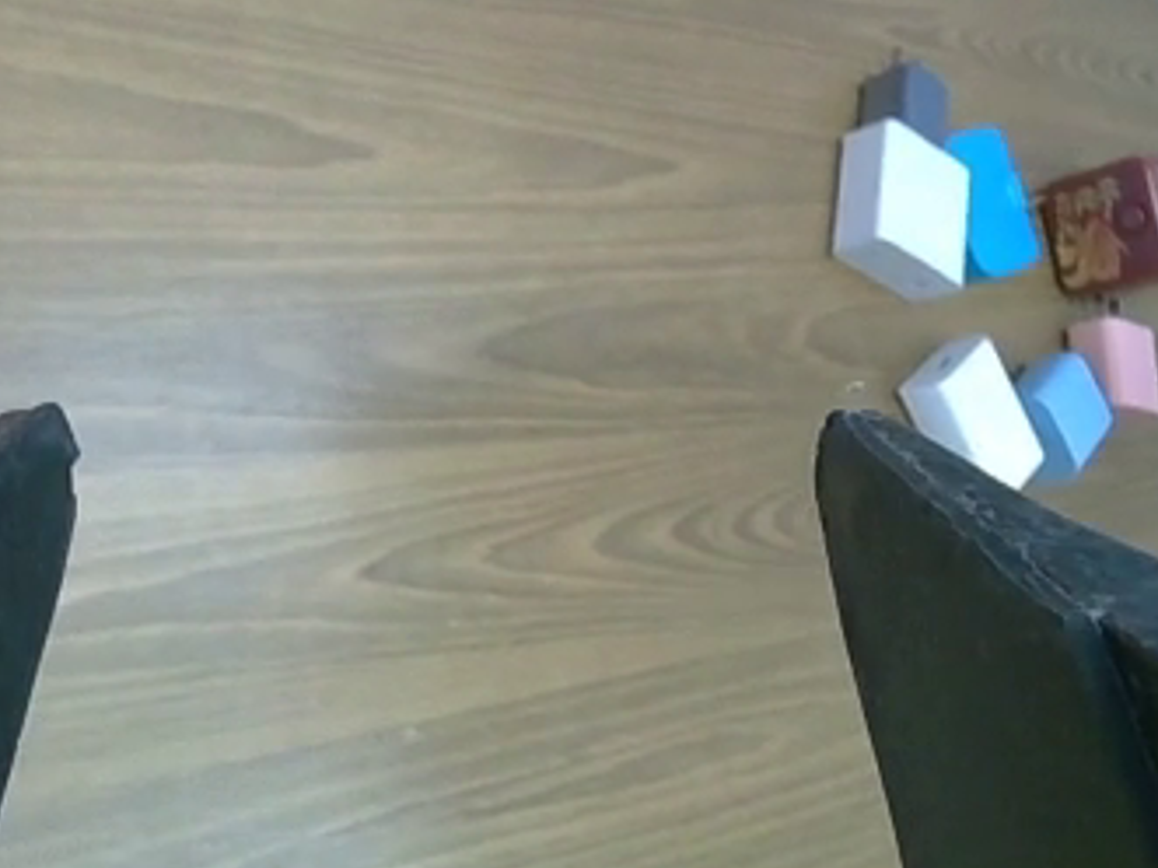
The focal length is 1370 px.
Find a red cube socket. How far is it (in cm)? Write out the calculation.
Pixel: (1131, 218)
Opposite edges: (1114, 161), (1145, 284)
Size in the image = √((1145 - 1114)² + (284 - 161)²) = 127 px
Real size ≈ 5.8 cm
Distance = focal length · real size / size in the image = 1370 · 5.8 / 127 = 62.6 cm
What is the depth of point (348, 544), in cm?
39.7
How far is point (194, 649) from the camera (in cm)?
36.3
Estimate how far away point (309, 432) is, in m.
0.40
